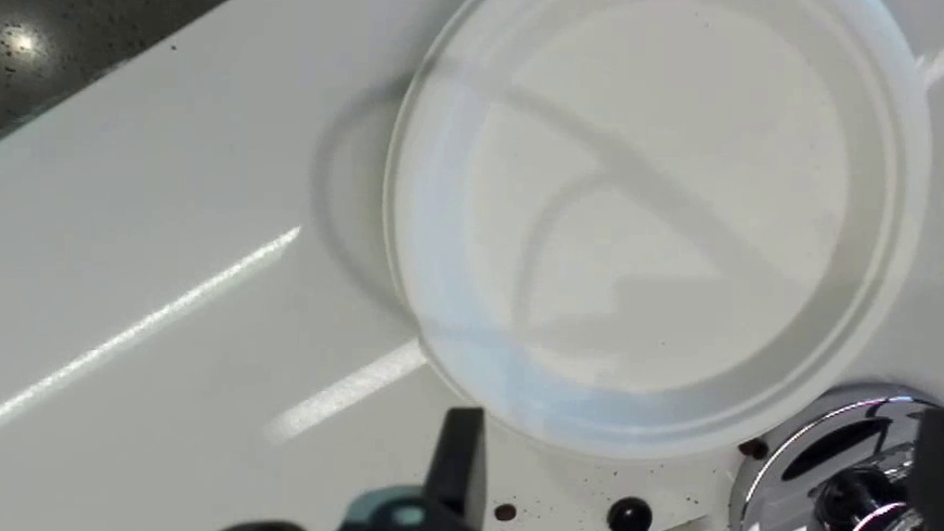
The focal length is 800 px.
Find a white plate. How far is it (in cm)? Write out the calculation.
Location: (655, 190)
Opposite edges: (385, 212), (922, 212)
Apparent size = 922 − 385 = 537 px
Actual size ≈ 22.9 cm
Distance = focal length × actual size ÷ apparent size = 800 × 22.9 ÷ 537 = 34.1 cm
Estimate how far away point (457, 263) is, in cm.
33.3
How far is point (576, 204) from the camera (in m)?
0.33
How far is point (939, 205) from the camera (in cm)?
34.9
